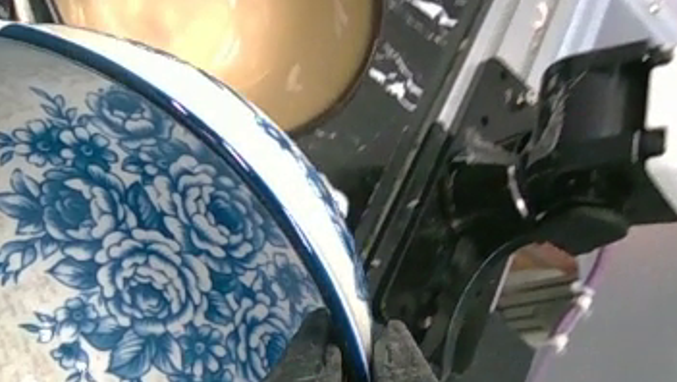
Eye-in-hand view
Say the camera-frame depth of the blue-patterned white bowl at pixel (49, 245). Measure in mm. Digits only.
180
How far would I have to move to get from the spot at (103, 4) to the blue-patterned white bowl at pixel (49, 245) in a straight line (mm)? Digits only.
126
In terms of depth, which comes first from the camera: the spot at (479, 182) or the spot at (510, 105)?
spot at (479, 182)
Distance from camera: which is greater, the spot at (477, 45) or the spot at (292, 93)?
spot at (477, 45)
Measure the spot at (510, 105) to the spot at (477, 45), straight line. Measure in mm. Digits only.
44
